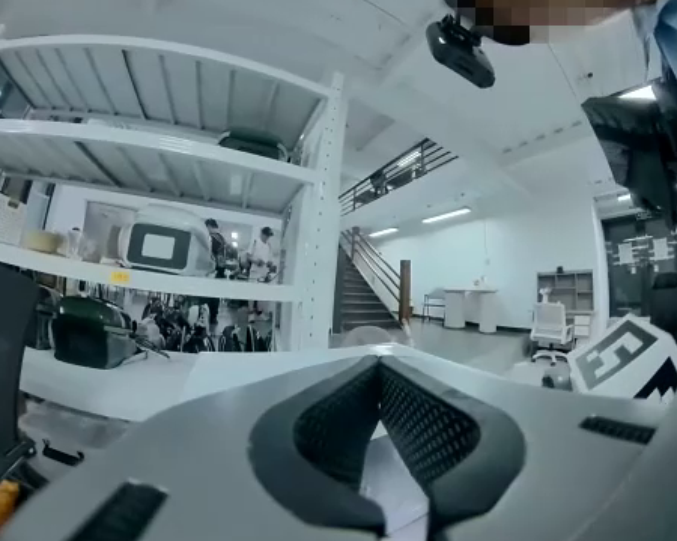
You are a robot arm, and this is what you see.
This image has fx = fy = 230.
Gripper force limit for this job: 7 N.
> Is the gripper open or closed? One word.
Closed
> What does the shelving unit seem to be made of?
The shelving unit seems to be made of painted metal.
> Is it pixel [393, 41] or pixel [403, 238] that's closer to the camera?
pixel [393, 41]
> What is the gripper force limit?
The gripper force limit is 7 N.
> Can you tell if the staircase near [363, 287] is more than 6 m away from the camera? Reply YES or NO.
NO
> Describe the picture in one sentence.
A gripper's dark textured fingers are in front of a white shelving unit in a large bright room, with stairs, a table and an office chair in the background.
